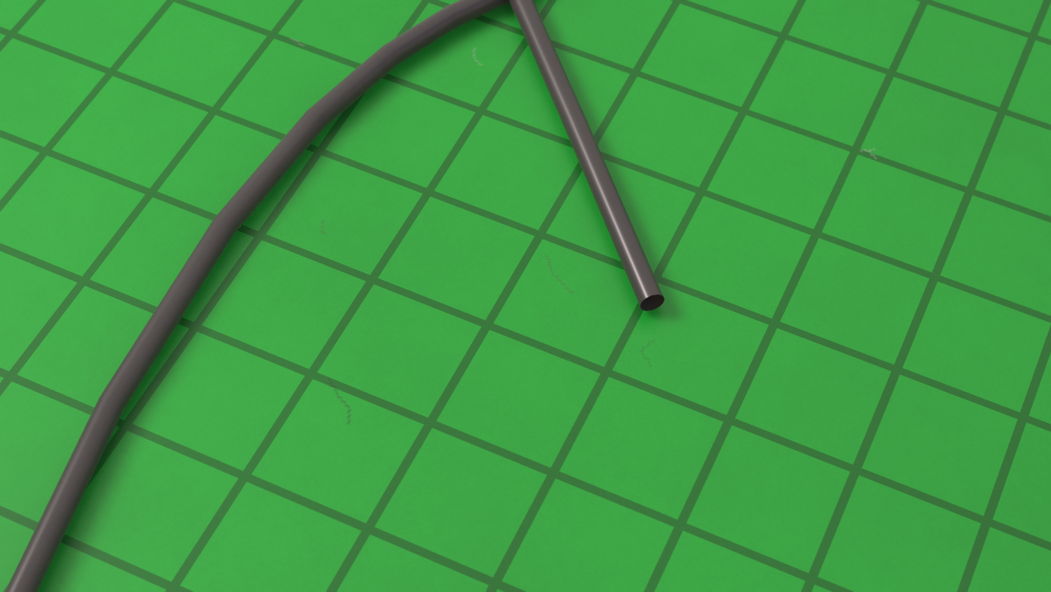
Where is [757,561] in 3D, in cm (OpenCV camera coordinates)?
(4.4, 5.0, 35.3)

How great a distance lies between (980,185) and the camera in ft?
1.351

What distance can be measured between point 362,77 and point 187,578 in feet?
0.416

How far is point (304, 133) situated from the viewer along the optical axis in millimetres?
406

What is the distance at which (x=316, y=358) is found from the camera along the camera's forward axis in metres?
0.377

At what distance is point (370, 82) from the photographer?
16.47 inches

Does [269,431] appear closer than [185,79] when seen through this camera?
Yes

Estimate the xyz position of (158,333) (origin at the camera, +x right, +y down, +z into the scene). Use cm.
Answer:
(-7.3, 0.7, 37.3)

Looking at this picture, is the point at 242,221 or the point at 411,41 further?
the point at 411,41

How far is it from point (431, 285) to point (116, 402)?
6.9cm

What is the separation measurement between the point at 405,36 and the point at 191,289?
8.4 cm

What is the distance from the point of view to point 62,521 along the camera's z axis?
1.138 feet

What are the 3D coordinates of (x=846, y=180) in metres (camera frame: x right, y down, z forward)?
(0.071, -0.025, 0.411)

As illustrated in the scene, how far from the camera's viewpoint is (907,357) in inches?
15.07

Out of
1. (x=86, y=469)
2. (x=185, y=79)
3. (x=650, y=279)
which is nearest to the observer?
(x=86, y=469)

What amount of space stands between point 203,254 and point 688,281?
3.98 inches

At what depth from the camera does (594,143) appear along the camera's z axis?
1.339ft

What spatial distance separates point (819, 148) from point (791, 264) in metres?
0.034

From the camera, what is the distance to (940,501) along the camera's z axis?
0.362 meters

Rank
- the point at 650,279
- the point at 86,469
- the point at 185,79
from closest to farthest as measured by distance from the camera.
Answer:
the point at 86,469, the point at 650,279, the point at 185,79

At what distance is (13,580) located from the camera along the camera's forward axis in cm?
33.8

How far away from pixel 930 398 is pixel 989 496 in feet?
0.080

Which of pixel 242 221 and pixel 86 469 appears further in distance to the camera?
pixel 242 221
